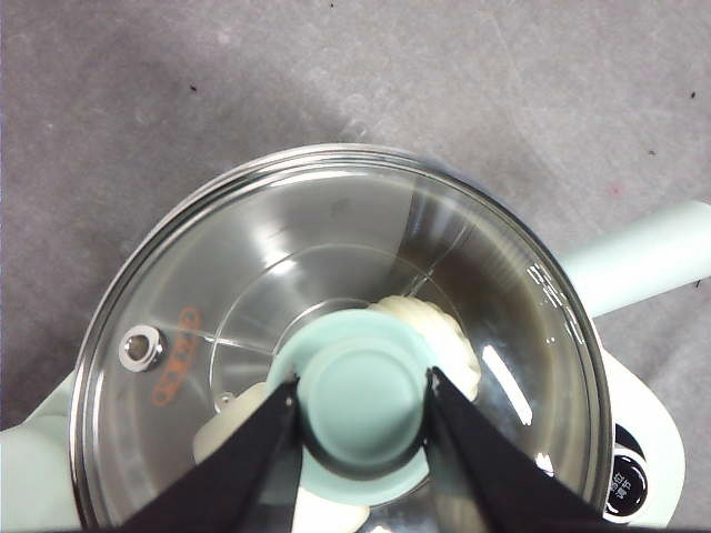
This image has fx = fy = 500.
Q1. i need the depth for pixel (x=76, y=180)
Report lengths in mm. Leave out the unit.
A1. 300

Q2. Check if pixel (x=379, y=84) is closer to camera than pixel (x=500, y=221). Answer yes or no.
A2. No

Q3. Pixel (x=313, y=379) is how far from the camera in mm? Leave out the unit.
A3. 109

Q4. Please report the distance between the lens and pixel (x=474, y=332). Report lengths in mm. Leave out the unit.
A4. 173

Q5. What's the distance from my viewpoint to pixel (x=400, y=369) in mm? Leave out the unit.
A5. 110

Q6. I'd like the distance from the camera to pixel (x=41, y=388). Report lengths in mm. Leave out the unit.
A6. 281

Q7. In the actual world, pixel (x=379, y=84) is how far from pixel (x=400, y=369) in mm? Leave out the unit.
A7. 256

